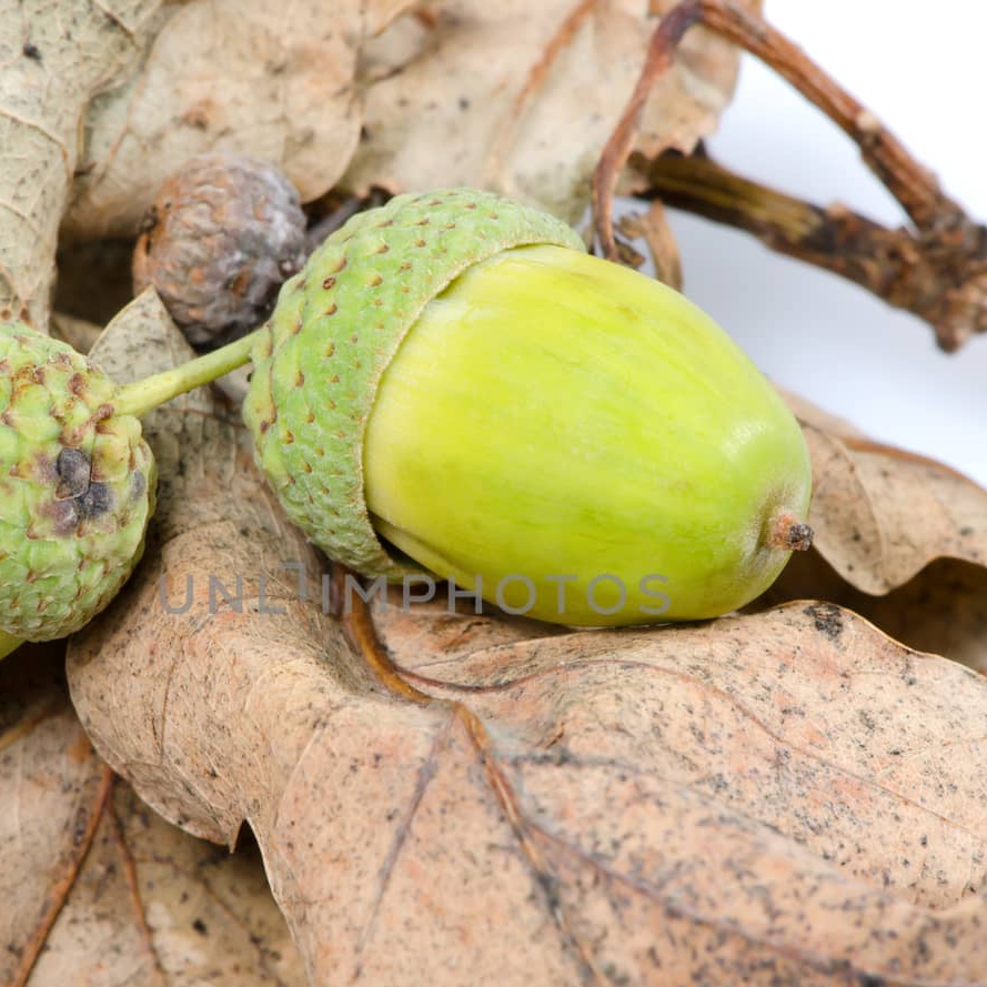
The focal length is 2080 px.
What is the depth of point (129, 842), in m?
0.116
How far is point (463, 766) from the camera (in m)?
0.092
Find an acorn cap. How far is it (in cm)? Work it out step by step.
Position in the image: (362, 345)
Edges: (283, 509), (446, 189)
Size in the image = √((446 - 283)² + (509 - 189)²) = 359 px
Physical size ≈ 1.8 cm
Distance from the camera = focal length × physical size / size in the image = 2080 × 1.8 / 359 = 10.4 cm
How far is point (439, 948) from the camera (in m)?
0.090
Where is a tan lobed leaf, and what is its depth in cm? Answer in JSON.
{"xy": [985, 597], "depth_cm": 12.3}
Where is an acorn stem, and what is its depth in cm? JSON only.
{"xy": [184, 378], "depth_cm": 10.6}
